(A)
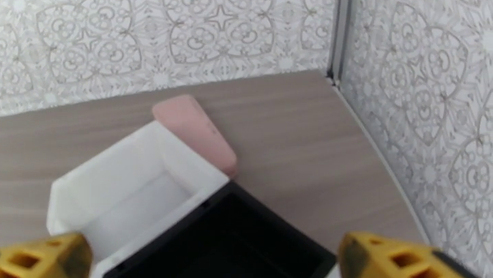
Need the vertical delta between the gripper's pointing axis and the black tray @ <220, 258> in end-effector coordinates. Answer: 166 millimetres down
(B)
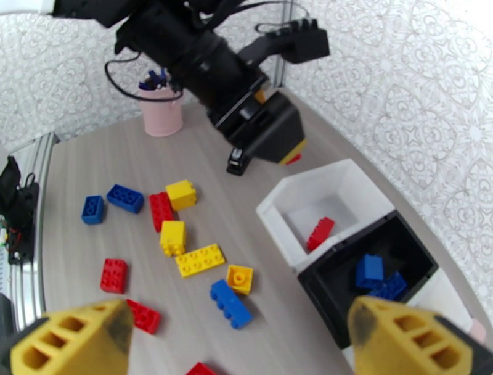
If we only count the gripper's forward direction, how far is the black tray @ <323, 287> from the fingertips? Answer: 149 millimetres
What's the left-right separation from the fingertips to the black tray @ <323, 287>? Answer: 97 millimetres to the right
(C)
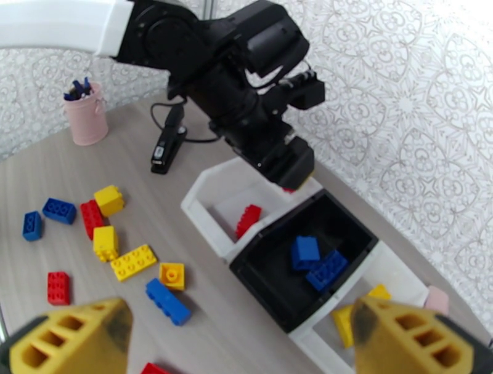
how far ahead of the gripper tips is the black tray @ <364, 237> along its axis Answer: 215 millimetres
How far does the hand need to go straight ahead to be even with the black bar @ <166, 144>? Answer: 388 millimetres
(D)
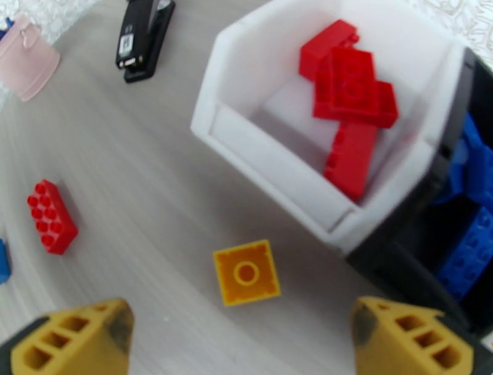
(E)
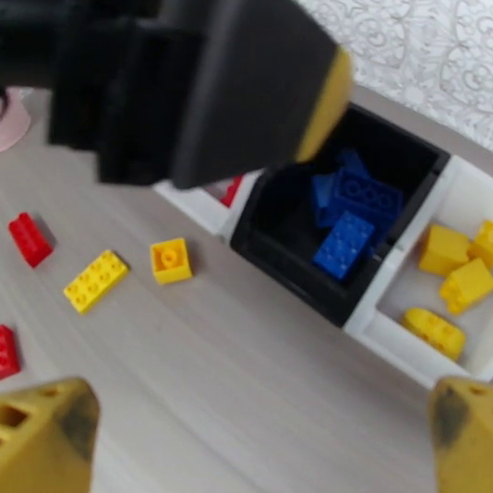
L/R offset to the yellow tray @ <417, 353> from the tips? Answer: 109 millimetres to the right
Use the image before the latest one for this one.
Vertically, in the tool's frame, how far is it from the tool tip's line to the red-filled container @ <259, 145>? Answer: 43 millimetres up
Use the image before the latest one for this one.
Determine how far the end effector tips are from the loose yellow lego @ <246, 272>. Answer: 53 millimetres
